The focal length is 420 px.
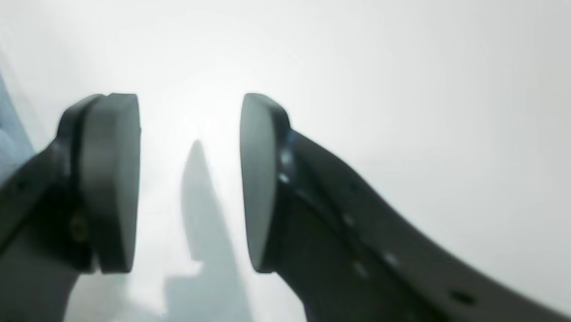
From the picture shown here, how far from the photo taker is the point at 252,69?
6.77 inches

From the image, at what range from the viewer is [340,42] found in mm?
182

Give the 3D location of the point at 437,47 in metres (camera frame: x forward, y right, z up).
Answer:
(0.193, 0.064, 0.049)

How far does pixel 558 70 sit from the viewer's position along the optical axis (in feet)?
0.68

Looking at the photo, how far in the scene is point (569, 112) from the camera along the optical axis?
0.21m

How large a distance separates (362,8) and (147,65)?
3.71 inches

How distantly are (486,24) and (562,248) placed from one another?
0.336 ft

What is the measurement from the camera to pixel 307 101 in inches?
6.98

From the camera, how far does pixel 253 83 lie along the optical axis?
0.17m

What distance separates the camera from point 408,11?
0.624 ft

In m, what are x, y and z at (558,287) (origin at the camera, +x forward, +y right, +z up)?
(0.203, 0.115, -0.054)

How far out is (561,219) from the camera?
0.20m

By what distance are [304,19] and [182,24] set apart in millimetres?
51

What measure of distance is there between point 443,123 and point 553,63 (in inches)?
2.31

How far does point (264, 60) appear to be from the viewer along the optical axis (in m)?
0.17

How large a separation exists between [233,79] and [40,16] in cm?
8.1

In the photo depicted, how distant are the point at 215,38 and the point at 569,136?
0.528 ft

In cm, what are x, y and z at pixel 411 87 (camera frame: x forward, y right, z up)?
(19.0, 5.2, 3.2)
